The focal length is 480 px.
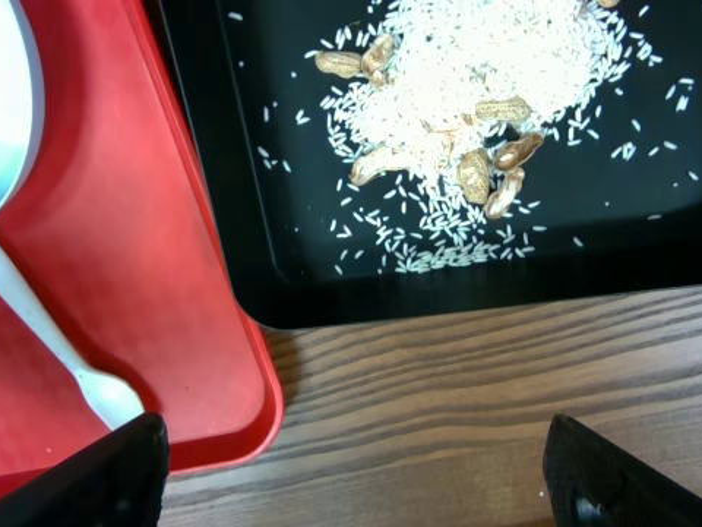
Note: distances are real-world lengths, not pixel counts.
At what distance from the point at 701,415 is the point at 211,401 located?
0.930 feet

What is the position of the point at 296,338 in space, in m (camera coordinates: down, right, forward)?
(0.044, -0.032, 0.275)

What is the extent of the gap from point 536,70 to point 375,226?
0.104 m

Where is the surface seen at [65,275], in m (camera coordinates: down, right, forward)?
(0.007, -0.169, 0.281)

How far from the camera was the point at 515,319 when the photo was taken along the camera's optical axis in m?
0.256

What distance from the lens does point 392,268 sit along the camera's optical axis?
254 mm

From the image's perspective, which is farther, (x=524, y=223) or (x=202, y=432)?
(x=202, y=432)

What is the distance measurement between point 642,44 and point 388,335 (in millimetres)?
186

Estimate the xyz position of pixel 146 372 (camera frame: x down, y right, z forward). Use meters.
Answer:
(0.068, -0.126, 0.294)

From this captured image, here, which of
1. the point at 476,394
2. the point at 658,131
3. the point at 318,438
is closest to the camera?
the point at 658,131

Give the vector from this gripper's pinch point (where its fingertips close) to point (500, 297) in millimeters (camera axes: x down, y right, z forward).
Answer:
(-18, 72, 135)

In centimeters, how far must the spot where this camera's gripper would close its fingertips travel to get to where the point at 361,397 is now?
19.3

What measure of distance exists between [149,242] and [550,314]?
0.224 meters

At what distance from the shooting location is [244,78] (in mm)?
234

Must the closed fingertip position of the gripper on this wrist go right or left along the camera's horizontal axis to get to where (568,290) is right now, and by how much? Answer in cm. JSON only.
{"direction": "right", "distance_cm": 10.2}

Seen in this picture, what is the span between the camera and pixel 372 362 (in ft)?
0.899

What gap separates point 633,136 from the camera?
0.719 feet

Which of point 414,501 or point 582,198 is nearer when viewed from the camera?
point 582,198

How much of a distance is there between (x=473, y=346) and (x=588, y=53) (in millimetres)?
155

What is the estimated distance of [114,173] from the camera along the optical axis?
258mm

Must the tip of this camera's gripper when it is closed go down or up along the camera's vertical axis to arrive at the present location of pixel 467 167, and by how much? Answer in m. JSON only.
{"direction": "up", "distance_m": 0.081}

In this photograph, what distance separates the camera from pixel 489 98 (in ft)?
0.718

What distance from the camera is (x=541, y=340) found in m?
0.257

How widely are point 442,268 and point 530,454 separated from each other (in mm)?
129

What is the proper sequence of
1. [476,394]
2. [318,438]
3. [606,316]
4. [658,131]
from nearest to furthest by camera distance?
[658,131], [606,316], [476,394], [318,438]

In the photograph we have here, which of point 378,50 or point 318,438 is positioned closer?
point 378,50

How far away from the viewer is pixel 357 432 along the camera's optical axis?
0.290 m
